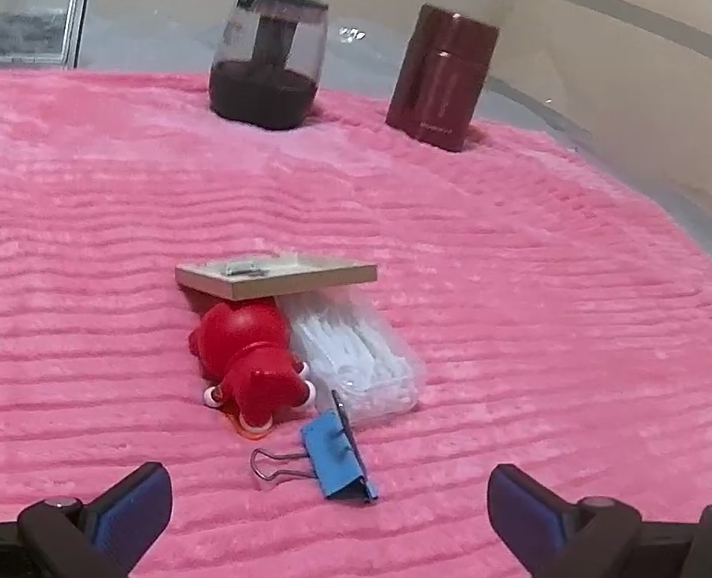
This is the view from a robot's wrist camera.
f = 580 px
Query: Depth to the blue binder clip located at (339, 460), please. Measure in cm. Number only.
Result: 24.4
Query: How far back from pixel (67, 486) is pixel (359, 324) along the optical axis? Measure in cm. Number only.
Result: 11.2
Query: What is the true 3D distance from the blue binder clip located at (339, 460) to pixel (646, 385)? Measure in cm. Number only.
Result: 27.8
